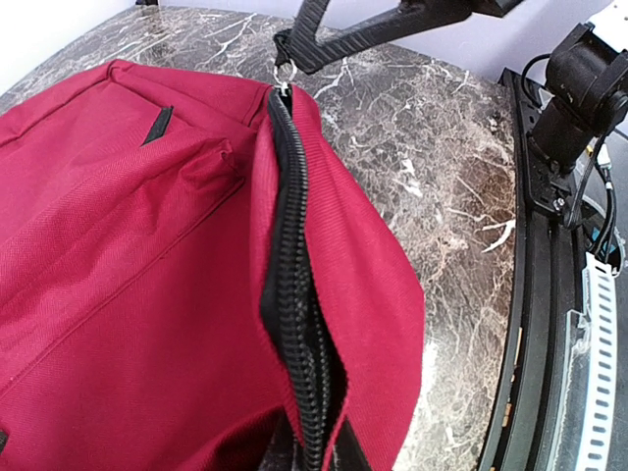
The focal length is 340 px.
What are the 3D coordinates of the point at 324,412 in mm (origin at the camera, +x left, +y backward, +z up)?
(-5, -76, -43)

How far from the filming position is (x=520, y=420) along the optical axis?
0.559ft

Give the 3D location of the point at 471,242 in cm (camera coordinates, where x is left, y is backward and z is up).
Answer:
(-13.1, -24.5, -0.5)

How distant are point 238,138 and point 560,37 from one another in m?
0.510

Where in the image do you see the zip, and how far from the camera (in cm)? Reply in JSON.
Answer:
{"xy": [290, 255], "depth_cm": 8.7}

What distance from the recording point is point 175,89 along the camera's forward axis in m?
0.265

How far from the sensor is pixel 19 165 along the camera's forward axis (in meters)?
0.199

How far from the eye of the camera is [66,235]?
0.153m

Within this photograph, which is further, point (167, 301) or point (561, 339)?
point (561, 339)

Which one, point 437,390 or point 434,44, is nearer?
point 437,390

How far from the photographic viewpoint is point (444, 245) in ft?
0.793

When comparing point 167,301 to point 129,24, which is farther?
point 129,24

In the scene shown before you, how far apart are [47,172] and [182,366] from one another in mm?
181

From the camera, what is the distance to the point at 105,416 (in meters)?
0.127

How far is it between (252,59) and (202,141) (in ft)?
0.755

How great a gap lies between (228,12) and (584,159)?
1.883 ft

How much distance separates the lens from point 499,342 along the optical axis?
201mm

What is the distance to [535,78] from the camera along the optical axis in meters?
0.421
